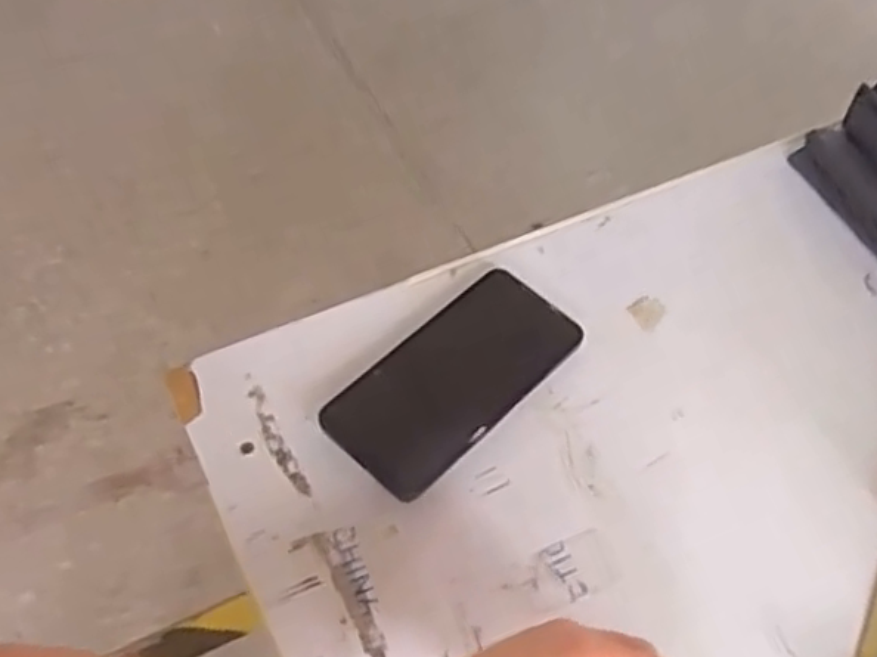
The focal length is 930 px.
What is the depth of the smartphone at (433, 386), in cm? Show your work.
Edge pixels: (356, 463), (539, 293)
True size across the view: about 15.3 cm
Size in the image = sqrt((539 - 356)^2 + (463 - 293)^2) = 250 px
Distance from the camera = focal length * true size / size in the image = 930 * 15.3 / 250 = 56.9 cm
